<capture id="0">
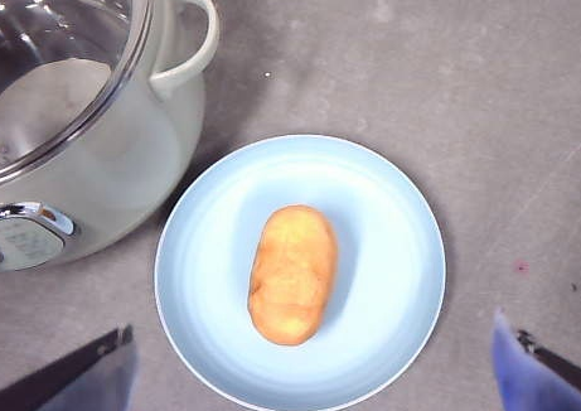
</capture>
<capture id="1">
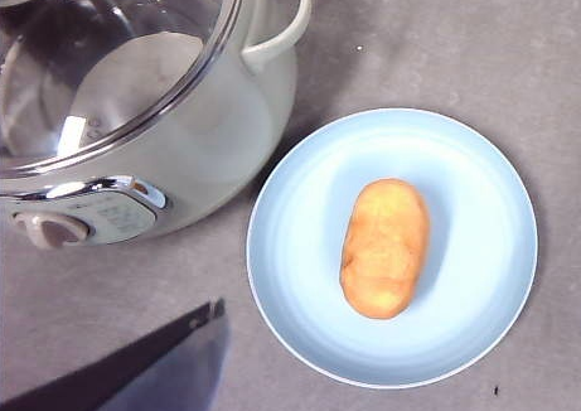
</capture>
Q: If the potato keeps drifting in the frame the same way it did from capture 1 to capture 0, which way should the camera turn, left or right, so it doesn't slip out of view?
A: left
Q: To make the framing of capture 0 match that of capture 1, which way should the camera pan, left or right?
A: left
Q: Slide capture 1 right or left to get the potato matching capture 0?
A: left
